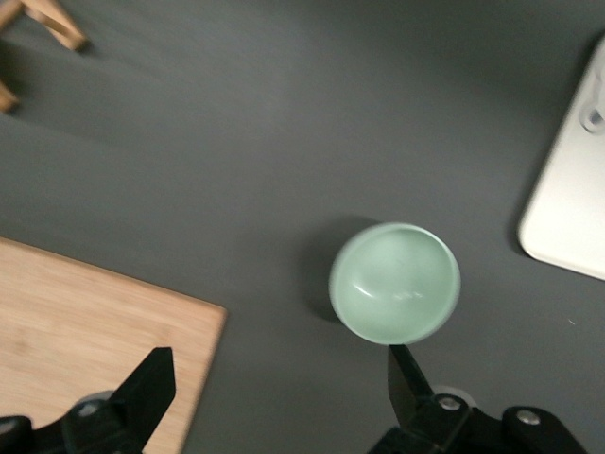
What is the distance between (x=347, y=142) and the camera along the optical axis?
41.2 centimetres

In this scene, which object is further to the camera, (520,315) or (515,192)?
(520,315)

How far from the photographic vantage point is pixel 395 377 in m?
0.14

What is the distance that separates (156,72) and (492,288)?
0.47 metres

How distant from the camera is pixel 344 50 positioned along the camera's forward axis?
392 millimetres

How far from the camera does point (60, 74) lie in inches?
15.10

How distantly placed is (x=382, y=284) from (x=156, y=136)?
30.8cm

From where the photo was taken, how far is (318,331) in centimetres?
45.6

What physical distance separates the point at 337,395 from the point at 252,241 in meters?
0.23

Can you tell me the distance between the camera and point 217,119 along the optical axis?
0.40 m

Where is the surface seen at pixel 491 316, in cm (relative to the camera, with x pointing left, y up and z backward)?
(-23.6, -10.9, -46.3)

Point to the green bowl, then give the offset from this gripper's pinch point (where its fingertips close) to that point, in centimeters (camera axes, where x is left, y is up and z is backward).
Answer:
[394,282], offset (-11.7, 0.1, -27.2)

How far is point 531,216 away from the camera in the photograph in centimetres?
43.3

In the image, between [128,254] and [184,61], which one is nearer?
[184,61]

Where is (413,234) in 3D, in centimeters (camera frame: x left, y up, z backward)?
(-11.9, -0.3, -40.2)

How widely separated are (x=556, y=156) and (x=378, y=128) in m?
0.21

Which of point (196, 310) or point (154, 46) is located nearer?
point (154, 46)

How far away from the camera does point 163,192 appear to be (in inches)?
16.27
